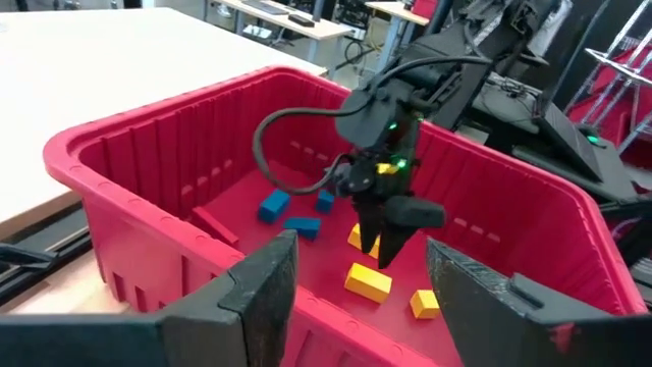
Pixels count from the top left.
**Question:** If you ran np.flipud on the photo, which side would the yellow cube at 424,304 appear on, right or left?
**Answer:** right

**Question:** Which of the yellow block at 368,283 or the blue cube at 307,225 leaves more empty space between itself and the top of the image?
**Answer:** the yellow block

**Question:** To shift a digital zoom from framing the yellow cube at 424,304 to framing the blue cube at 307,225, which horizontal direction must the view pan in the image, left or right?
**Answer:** left

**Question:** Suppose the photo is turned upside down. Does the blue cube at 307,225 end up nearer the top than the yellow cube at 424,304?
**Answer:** no

